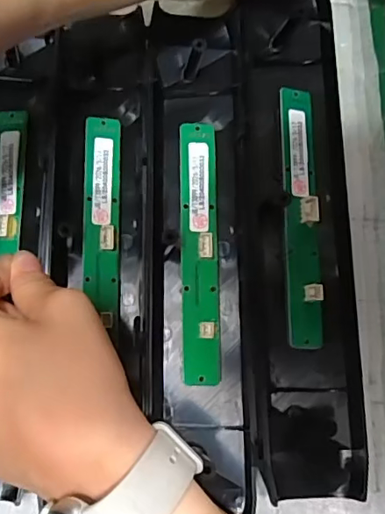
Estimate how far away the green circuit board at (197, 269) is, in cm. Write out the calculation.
Opposite edges: (196, 123), (202, 385)
Physical size ≈ 13.8 cm
Size in pixels = √((202 − 196)² + (385 − 123)²) = 262 px
Focal length ≈ 510 px
Depth = focal length × physical size ÷ size in pixels = 510 × 13.8 ÷ 262 = 26.9 cm
